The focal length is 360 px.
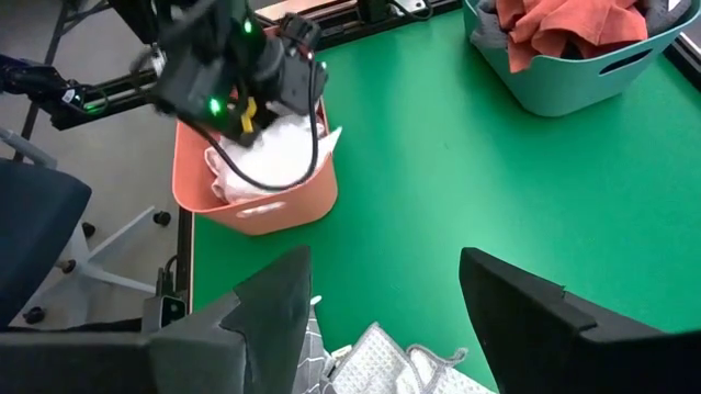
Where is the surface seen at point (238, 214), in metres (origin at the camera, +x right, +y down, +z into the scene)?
(-0.129, 0.020, 0.410)

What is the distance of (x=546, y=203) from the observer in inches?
17.16

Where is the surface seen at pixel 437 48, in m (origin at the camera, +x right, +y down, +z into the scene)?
(0.147, -0.251, 0.602)

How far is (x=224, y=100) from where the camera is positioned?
13.58 inches

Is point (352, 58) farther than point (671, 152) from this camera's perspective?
Yes

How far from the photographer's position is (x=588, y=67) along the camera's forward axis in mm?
398

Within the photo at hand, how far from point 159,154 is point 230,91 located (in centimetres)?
170.4

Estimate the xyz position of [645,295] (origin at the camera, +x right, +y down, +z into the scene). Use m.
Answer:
(0.310, 0.104, 0.366)

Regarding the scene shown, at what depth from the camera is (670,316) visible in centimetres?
35.3

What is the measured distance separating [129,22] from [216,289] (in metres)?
0.427

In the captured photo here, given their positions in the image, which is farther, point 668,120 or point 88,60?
point 88,60

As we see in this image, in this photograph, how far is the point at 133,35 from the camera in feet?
7.714

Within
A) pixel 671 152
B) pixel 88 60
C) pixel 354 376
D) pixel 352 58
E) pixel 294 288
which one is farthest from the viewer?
pixel 88 60

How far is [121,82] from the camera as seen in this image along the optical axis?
2.272 feet

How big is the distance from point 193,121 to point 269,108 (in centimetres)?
12.0

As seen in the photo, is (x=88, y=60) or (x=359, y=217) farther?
(x=88, y=60)

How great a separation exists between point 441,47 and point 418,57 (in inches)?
1.68

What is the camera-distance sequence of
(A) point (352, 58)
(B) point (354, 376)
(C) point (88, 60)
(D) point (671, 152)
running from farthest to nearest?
(C) point (88, 60)
(A) point (352, 58)
(D) point (671, 152)
(B) point (354, 376)

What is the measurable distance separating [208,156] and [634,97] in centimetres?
58.5

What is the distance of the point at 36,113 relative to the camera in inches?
87.49

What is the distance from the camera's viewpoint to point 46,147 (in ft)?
6.712

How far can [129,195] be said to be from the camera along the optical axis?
5.656 ft

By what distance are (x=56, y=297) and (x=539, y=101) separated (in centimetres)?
175.7
